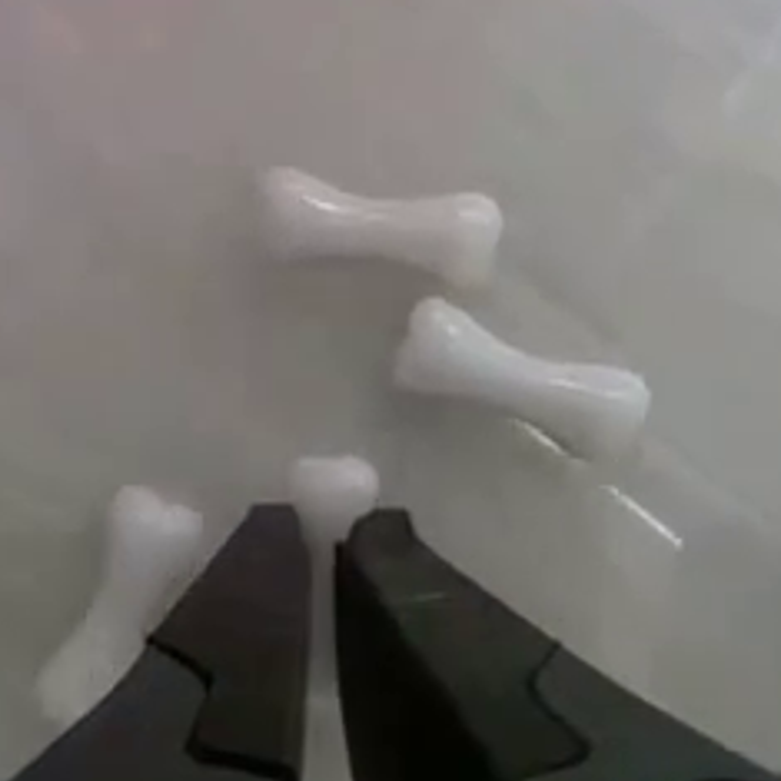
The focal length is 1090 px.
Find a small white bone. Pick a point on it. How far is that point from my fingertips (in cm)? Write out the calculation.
Where the fingertips would meet: at (345, 569), depth ≈ 10.9 cm
Small white bone: at (324, 224), depth ≈ 11.7 cm
Ahead = object depth − fingertip depth = 11.7 − 10.9 = 0.8 cm
Right of the fingertips ≈ -0.1 cm
Down from the fingertips ≈ -3.6 cm
Distance = √(ahead² + right² + down²) = √(0.8² + (-0.1)² + (-3.6)²) = 3.7 cm
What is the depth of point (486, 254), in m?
0.12
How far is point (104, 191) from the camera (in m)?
0.12
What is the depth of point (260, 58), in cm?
12.0
